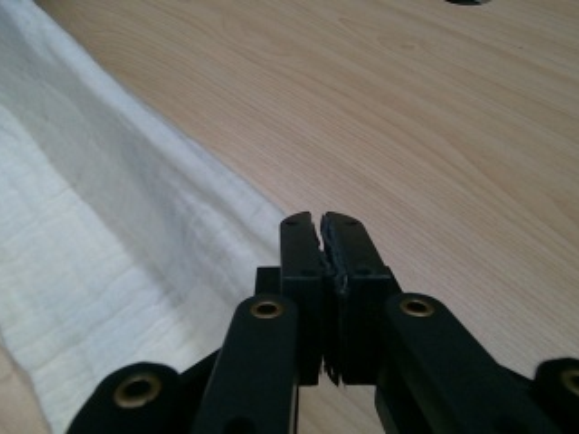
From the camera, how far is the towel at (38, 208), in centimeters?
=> about 20.5cm
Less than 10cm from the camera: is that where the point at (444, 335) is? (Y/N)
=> Y
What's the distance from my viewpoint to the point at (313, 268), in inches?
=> about 3.1in
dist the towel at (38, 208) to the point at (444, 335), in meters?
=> about 0.214m
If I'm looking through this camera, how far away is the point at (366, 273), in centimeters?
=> about 7.6cm
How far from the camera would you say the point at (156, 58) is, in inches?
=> about 11.2in
